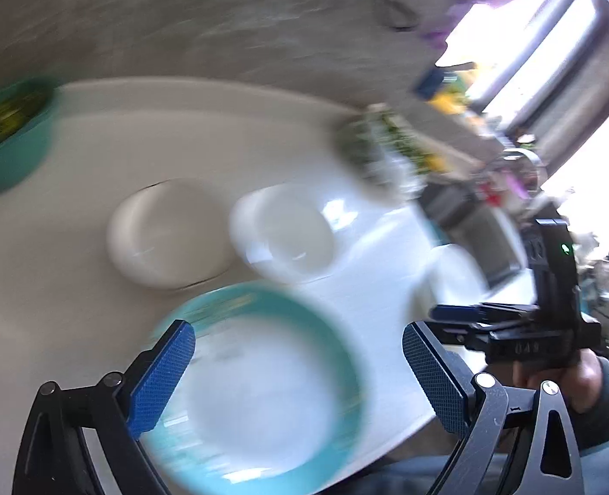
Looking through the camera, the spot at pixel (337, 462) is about 8.9 inches away.
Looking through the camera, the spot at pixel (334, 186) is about 20.2 inches away.
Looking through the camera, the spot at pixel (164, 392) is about 3.0 inches away.
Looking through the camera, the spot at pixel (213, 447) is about 7.8 inches away.
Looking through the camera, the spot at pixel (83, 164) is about 11.4 inches away.
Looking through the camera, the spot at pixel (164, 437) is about 7.0 inches away.
